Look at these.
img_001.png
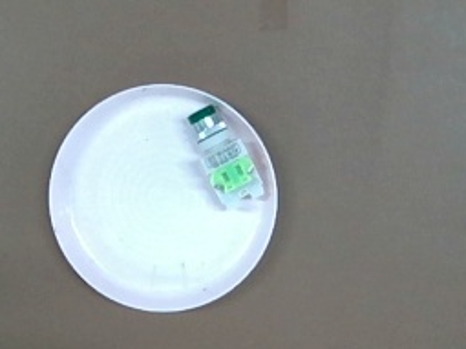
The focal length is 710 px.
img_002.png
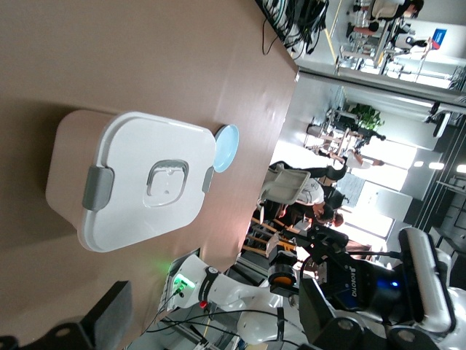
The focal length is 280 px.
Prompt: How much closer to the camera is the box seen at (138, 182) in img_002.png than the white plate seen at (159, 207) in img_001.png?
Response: 11.2 cm

